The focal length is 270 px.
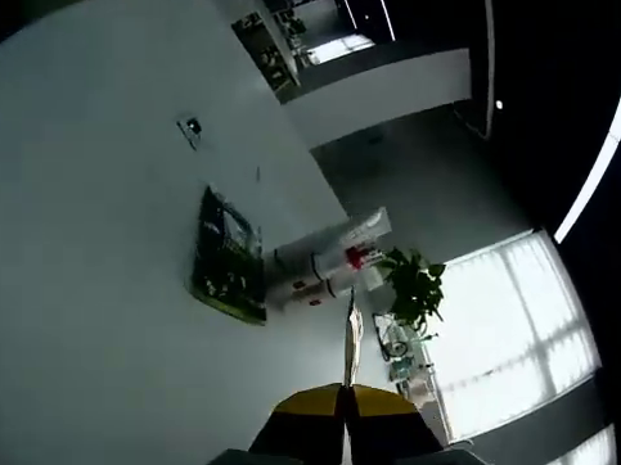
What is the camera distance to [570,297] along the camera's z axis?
1735mm

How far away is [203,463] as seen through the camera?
0.14 metres

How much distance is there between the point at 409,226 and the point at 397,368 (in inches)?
78.70

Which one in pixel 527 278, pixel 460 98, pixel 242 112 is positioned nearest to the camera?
pixel 242 112

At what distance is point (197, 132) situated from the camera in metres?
0.34

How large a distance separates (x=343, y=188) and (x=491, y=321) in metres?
2.26

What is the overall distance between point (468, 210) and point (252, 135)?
9.039 feet

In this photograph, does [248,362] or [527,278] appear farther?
[527,278]

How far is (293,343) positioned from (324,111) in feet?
8.66

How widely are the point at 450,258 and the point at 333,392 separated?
2.75m

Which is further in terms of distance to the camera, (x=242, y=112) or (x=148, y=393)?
(x=242, y=112)

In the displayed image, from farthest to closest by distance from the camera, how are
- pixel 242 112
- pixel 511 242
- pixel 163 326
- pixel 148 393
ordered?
pixel 511 242
pixel 242 112
pixel 163 326
pixel 148 393

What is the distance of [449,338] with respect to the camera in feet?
7.04

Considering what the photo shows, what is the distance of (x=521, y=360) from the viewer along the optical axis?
1.73 metres

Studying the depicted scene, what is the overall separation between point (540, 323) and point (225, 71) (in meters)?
2.96

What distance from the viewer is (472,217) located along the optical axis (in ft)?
8.35

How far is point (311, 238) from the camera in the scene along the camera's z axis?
0.35m

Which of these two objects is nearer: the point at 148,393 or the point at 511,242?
the point at 148,393

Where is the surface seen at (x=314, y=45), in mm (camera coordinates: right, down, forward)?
(-51, -3969, 4765)

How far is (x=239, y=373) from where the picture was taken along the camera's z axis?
9.42 inches

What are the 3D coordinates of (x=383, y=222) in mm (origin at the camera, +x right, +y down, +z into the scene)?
(92, -13, 335)

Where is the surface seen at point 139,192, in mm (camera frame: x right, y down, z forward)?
(-156, -40, 210)

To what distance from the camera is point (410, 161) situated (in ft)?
10.29
